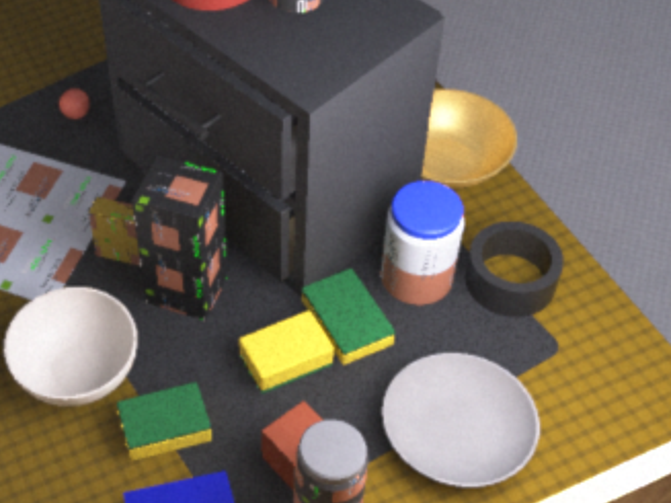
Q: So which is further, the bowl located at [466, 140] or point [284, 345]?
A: bowl located at [466, 140]
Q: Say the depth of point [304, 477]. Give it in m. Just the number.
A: 1.14
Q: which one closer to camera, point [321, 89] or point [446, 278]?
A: point [321, 89]
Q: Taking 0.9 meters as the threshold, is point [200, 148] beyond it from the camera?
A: yep
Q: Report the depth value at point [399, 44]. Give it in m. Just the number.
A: 1.25
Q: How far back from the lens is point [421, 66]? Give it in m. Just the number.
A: 1.30
